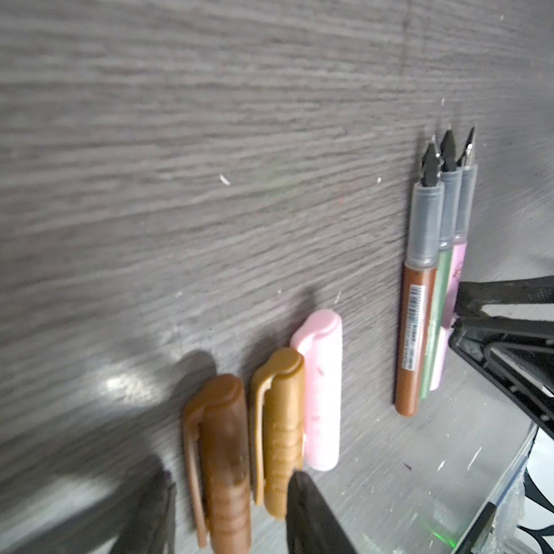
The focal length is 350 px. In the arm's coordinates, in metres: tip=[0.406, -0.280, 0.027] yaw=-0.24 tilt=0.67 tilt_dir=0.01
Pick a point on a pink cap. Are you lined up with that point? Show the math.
Pink cap: pixel (320, 390)
Going straight down, the gripper lands at: (219, 490)
Gap right in the image ≈ 0.041 m
Gap up in the image ≈ 0.014 m
Image right, in the arm's axes = (cos(yaw), sin(yaw)) = (cos(-0.24), sin(-0.24)) = (0.971, -0.238)
Image up, in the arm's axes = (-sin(yaw), cos(yaw)) = (0.238, 0.971)
Move = gap right × image right + gap up × image up = 0.041 × (0.971, -0.238) + 0.014 × (0.238, 0.971) = (0.043, 0.004) m
Goal = tip + move = (0.406, -0.280) + (0.043, 0.004) = (0.449, -0.276) m
Length of the move = √(0.043² + 0.004²) = 0.043 m
Lined up (within 0.02 m)? 0.043 ≥ 0.02, so no
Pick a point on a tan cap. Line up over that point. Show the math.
Tan cap: pixel (280, 429)
Going straight down, the gripper lands at: (219, 490)
Gap right in the image ≈ 0.023 m
Gap up in the image ≈ 0.009 m
Image right, in the arm's axes = (cos(yaw), sin(yaw)) = (cos(-0.24), sin(-0.24)) = (0.971, -0.238)
Image up, in the arm's axes = (-sin(yaw), cos(yaw)) = (0.238, 0.971)
Move = gap right × image right + gap up × image up = 0.023 × (0.971, -0.238) + 0.009 × (0.238, 0.971) = (0.024, 0.003) m
Goal = tip + move = (0.406, -0.280) + (0.024, 0.003) = (0.430, -0.277) m
Length of the move = √(0.024² + 0.003²) = 0.024 m
Lined up before moving (within 0.02 m)? 0.024 ≥ 0.02, so no
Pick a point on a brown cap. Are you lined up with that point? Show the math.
Brown cap: pixel (222, 429)
Going straight down, the gripper lands at: (219, 490)
Gap right in the image ≈ 0.002 m
Gap up in the image ≈ 0.018 m
Image right, in the arm's axes = (cos(yaw), sin(yaw)) = (cos(-0.24), sin(-0.24)) = (0.971, -0.238)
Image up, in the arm's axes = (-sin(yaw), cos(yaw)) = (0.238, 0.971)
Move = gap right × image right + gap up × image up = 0.002 × (0.971, -0.238) + 0.018 × (0.238, 0.971) = (0.006, 0.017) m
Goal = tip + move = (0.406, -0.280) + (0.006, 0.017) = (0.412, -0.263) m
Length of the move = √(0.006² + 0.017²) = 0.018 m
Lined up (within 0.02 m)? 0.018 < 0.02, so yes
